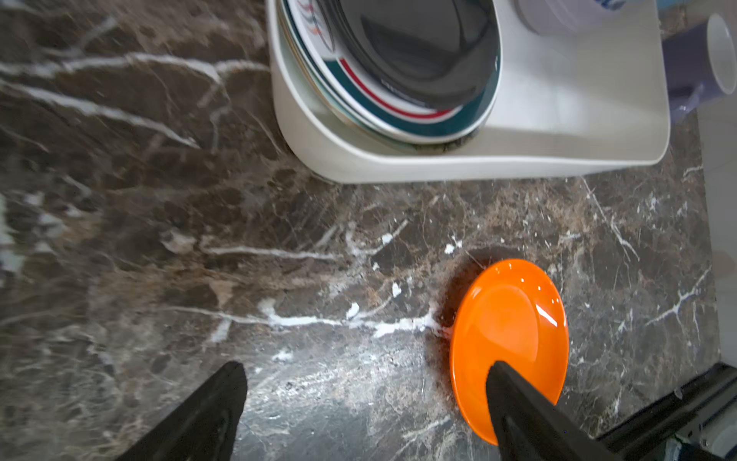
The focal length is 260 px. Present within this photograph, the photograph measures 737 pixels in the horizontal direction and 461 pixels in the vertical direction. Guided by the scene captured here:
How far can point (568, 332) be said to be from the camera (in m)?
0.27

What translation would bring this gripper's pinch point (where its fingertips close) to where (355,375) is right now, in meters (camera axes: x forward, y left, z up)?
(0.097, 0.006, -0.049)

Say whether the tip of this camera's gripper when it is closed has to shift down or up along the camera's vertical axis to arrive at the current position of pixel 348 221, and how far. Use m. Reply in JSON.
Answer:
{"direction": "up", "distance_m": 0.057}

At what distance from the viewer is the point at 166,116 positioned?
0.505ft

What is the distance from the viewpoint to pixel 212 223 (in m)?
0.16

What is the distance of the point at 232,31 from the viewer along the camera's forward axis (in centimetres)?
17.1

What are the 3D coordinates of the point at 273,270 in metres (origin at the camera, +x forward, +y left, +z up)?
(0.173, 0.061, -0.025)

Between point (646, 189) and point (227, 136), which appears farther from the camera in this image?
point (646, 189)

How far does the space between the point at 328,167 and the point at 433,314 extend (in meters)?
0.15

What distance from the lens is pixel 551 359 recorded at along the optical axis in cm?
26.3

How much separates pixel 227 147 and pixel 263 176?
2.7 cm

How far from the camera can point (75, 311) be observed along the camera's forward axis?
0.13 m

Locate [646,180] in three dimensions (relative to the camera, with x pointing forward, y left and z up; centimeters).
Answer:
(38.8, -42.3, 7.0)

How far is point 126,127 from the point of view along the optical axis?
0.15m

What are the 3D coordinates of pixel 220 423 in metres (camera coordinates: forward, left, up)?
(0.080, 0.045, -0.056)

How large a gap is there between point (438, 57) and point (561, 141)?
0.684ft

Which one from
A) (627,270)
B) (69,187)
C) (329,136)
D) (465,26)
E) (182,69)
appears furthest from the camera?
(627,270)

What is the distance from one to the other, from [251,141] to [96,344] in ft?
0.44

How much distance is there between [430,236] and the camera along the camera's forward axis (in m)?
0.23

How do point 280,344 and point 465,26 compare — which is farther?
point 465,26

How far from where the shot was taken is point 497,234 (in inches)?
10.19

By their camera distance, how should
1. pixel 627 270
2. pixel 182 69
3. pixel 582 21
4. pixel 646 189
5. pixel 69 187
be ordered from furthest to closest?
pixel 646 189 > pixel 627 270 > pixel 582 21 > pixel 182 69 > pixel 69 187

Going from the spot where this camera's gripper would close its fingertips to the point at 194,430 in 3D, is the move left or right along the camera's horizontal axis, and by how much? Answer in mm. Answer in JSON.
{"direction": "left", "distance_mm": 44}

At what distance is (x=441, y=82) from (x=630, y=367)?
429 millimetres

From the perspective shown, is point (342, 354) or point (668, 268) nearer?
point (342, 354)

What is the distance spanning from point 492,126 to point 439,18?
108 mm

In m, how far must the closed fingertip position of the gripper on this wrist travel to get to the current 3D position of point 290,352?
0.10
